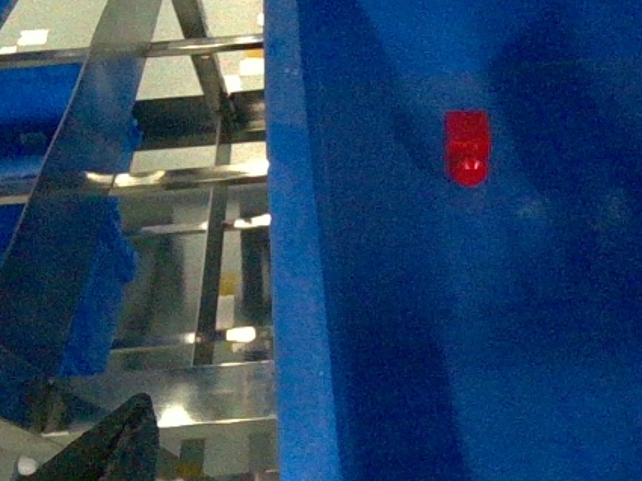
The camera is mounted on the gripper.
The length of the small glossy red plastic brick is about 5.9 cm.
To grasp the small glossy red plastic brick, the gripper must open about 3.3 cm.
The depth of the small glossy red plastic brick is 46.0 cm.
